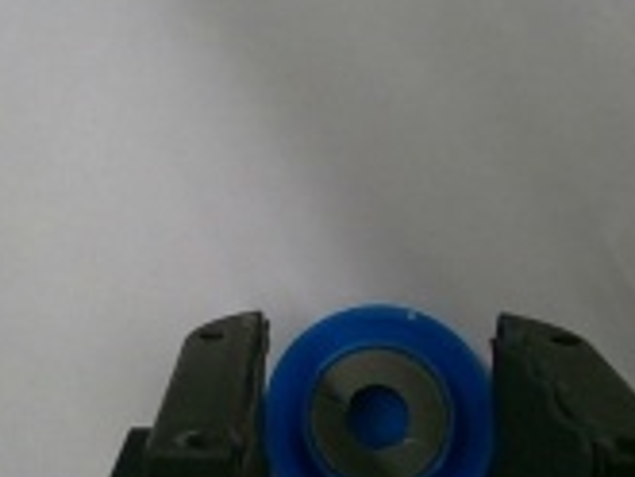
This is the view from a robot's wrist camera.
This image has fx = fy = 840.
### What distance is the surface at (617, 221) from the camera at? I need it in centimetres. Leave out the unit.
12

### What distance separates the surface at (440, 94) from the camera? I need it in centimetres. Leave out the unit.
13

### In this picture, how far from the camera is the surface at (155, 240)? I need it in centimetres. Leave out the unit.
12

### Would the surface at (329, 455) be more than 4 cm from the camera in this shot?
yes

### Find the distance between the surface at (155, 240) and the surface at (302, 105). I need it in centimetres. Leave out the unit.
3

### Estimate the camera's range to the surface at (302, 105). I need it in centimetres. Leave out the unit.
13

